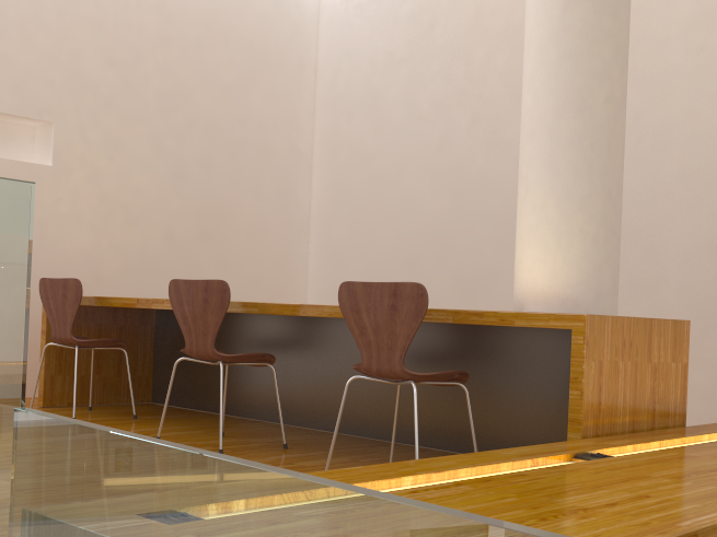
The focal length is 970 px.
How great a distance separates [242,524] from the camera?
1108 mm

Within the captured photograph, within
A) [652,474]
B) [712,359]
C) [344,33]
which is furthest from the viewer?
[344,33]

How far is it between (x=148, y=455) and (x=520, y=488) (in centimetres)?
101

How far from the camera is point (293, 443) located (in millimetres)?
4211

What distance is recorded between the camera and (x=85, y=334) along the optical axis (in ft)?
17.3

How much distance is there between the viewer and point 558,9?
408 cm

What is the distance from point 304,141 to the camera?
7.33 meters

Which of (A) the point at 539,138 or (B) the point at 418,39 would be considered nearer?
(A) the point at 539,138

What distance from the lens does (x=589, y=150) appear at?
13.2 ft

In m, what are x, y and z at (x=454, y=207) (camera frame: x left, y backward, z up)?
(-0.63, -6.50, 0.40)

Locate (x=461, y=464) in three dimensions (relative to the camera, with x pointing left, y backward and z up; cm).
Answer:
(-24, -232, -47)

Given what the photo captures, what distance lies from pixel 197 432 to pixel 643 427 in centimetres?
202

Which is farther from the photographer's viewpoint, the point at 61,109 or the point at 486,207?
the point at 486,207

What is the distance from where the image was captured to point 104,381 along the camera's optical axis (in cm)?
537

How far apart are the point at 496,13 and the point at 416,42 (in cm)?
64

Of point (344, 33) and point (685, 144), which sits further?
point (344, 33)

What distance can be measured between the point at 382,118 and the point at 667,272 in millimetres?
2366

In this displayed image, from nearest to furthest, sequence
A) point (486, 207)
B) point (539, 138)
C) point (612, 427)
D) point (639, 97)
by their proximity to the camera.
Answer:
1. point (612, 427)
2. point (539, 138)
3. point (639, 97)
4. point (486, 207)

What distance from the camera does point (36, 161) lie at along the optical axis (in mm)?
5819

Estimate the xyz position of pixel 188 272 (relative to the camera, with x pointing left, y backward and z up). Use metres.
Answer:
(1.14, -6.48, -0.03)

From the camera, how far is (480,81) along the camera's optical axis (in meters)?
6.44

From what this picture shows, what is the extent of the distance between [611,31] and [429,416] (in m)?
1.77

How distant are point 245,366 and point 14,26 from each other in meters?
2.40
